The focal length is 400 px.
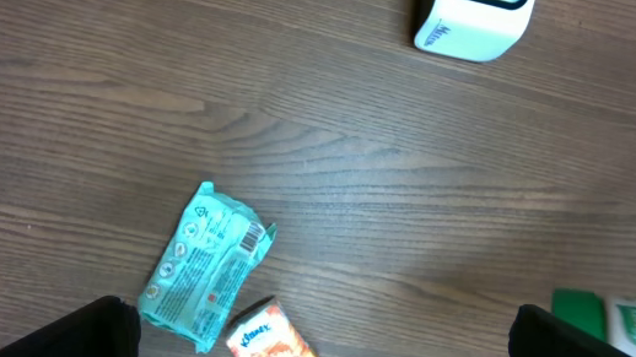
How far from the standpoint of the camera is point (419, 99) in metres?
0.391

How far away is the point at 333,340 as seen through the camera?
1.194 ft

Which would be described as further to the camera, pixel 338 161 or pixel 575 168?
pixel 575 168

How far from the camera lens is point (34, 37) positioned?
338 millimetres

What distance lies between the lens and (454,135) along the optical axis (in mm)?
395

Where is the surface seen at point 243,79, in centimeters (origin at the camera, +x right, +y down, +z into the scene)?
(-6.8, -9.1, 36.5)

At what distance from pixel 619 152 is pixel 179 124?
45.5 centimetres

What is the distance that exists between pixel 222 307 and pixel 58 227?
0.505ft

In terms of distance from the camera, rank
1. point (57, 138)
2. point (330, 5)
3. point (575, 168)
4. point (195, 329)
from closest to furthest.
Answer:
point (195, 329) < point (57, 138) < point (330, 5) < point (575, 168)

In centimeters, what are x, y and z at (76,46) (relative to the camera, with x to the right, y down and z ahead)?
(-20.8, -11.4, 34.3)

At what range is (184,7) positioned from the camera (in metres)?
0.360

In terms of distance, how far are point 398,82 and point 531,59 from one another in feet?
0.493

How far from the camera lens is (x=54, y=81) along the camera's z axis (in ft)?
1.111

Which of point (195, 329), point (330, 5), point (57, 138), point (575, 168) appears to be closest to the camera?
point (195, 329)

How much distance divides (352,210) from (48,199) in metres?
0.262

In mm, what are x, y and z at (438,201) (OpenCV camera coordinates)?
(118, 23, 388)

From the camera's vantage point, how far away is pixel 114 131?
344 mm

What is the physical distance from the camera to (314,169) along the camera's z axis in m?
0.370

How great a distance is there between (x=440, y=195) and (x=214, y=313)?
23.3cm

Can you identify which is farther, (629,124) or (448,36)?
(629,124)

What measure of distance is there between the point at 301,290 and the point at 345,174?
0.372 ft

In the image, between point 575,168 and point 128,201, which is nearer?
point 128,201

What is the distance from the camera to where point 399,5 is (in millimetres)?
394
